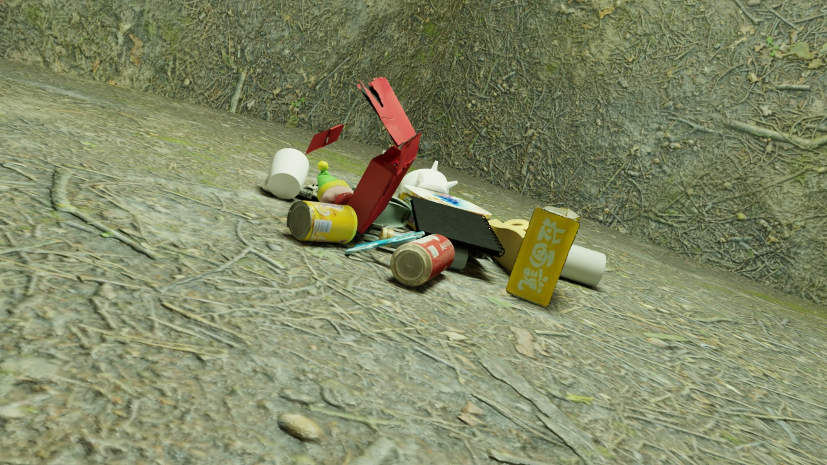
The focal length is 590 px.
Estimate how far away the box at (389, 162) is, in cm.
110.9
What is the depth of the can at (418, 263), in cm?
96.6
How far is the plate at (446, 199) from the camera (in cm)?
139.2
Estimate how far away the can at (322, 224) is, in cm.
100.0
